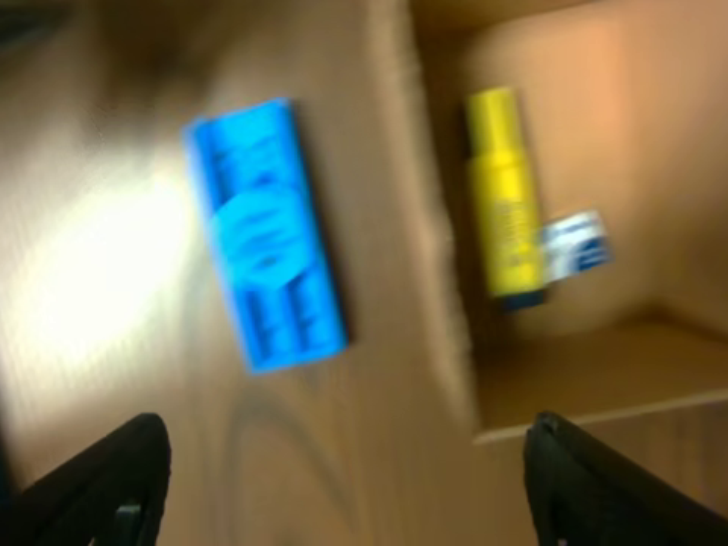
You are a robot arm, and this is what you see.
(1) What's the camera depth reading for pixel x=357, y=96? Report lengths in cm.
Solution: about 27.6 centimeters
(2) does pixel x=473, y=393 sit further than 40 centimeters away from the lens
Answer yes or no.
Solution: no
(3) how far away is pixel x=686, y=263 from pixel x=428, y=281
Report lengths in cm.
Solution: about 13.1 centimeters
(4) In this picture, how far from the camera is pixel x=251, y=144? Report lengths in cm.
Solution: about 27.1 centimeters
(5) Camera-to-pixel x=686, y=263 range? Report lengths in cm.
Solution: about 25.6 centimeters
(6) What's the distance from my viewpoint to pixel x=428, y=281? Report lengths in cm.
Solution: about 28.8 centimeters
